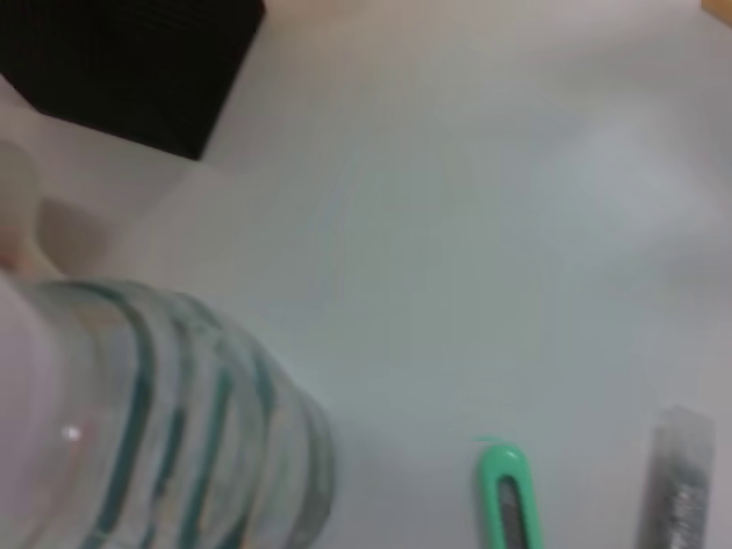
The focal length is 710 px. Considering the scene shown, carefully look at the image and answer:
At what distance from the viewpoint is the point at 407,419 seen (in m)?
0.234

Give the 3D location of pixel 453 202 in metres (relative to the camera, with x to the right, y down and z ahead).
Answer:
(0.032, -0.026, 0.257)

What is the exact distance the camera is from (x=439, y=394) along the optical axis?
23.6 cm

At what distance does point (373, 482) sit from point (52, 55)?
0.170 m

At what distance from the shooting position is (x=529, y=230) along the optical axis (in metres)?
0.251

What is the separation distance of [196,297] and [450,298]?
0.090 m

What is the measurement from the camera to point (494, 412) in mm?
232

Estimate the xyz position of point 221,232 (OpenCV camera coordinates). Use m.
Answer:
(-0.053, -0.015, 0.260)

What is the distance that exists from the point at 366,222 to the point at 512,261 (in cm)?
5.4

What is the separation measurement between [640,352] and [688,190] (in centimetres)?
6.2

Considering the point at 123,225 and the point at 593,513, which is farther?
the point at 123,225

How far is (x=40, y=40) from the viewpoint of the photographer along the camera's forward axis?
217 mm

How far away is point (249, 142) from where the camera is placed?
0.891 ft

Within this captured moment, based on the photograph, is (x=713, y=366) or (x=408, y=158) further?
(x=408, y=158)

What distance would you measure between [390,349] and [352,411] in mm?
24

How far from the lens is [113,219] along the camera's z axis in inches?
10.45

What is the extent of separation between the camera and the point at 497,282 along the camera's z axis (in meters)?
0.246

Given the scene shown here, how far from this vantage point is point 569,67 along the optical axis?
10.66 inches

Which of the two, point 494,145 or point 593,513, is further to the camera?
point 494,145

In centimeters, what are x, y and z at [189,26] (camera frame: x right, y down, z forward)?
(-5.7, -8.0, 23.0)
